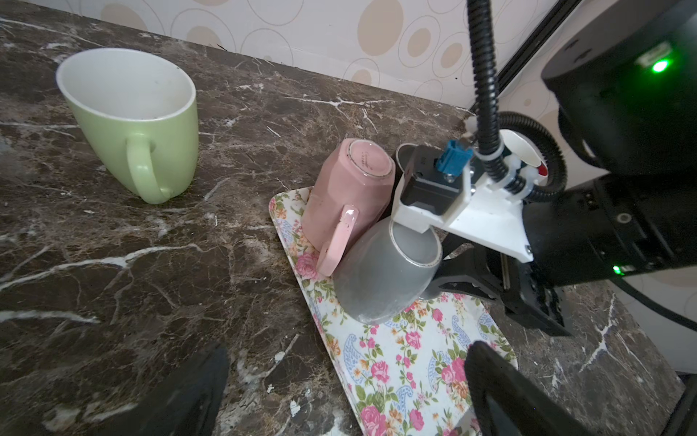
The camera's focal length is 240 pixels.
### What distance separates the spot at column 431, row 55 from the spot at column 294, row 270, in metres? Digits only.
0.62

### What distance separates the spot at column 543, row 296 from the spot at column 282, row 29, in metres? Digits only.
0.56

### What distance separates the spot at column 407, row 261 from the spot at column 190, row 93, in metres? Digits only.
0.22

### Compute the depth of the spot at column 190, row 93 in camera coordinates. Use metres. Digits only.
0.21

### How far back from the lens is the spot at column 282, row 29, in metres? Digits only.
0.47

